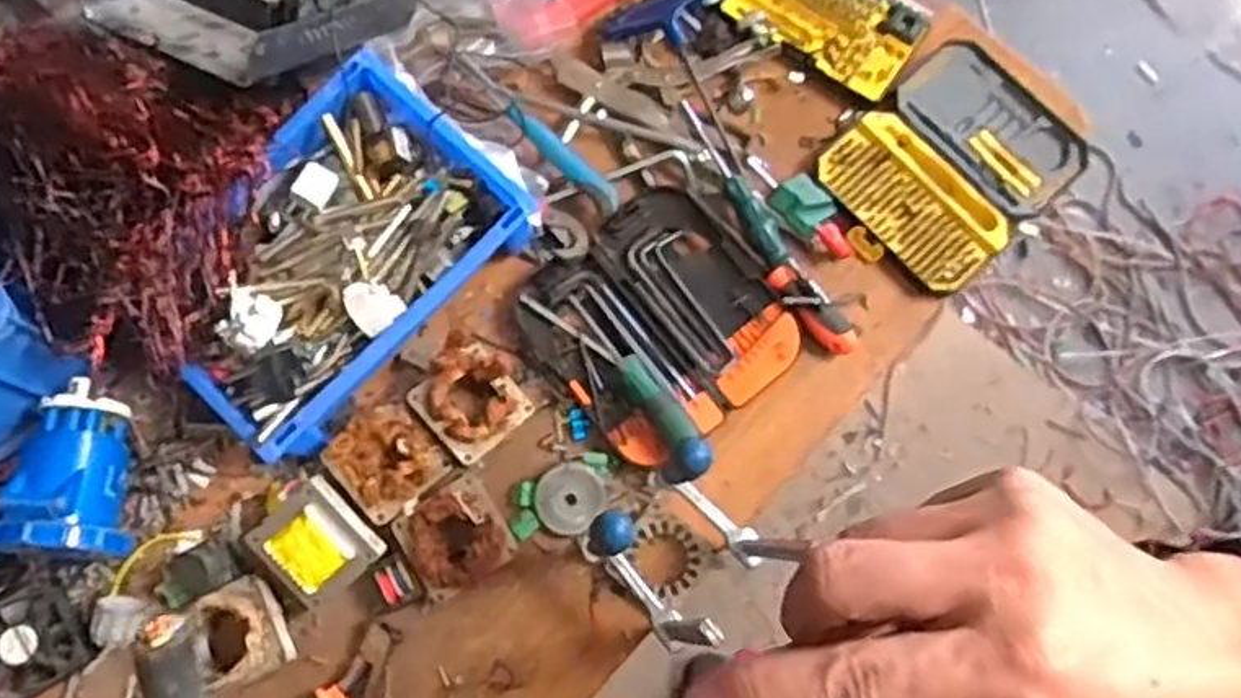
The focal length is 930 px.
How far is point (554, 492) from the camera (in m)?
0.80
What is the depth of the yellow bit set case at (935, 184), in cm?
90.8
